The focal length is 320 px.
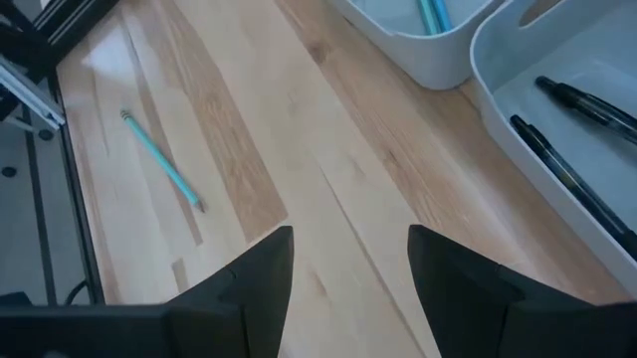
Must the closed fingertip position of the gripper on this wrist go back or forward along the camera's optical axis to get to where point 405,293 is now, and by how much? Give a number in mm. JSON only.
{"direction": "forward", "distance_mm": 114}

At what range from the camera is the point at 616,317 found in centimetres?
3.9

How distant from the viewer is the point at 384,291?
0.229 meters

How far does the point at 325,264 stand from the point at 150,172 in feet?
0.734

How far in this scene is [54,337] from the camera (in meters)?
0.036

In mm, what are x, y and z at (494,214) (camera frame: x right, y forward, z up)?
(115, 212, -22)

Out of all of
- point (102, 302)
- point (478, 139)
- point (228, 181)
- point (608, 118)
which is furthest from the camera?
point (102, 302)

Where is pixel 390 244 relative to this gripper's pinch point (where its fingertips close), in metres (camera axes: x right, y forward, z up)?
(0.041, 0.125, -0.027)

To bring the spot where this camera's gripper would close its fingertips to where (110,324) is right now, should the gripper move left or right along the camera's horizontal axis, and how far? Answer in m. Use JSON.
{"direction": "left", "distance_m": 0.034}

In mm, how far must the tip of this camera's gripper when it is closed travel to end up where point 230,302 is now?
57

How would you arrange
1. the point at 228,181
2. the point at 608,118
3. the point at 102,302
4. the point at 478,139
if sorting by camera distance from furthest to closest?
the point at 102,302 → the point at 228,181 → the point at 478,139 → the point at 608,118

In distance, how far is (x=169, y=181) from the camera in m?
0.334

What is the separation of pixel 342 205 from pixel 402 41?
124 millimetres

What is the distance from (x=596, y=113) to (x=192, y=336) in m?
0.240

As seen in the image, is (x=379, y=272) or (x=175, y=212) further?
(x=175, y=212)

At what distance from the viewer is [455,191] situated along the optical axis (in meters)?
0.224

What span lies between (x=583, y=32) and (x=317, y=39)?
0.197 m

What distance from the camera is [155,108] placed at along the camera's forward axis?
1.197ft

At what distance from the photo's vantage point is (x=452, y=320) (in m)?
0.077

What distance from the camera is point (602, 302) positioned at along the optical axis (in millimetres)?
182

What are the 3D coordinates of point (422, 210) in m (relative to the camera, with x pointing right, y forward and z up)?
(0.074, 0.230, -0.021)

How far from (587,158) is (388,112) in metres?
0.130

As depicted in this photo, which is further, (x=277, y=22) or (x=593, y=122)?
(x=277, y=22)

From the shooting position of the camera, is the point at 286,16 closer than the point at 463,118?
No

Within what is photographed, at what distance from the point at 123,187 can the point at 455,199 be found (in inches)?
13.45

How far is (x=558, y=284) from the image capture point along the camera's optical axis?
19.1 cm

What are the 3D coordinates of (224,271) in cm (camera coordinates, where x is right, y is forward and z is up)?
(-2.1, 7.2, -2.0)
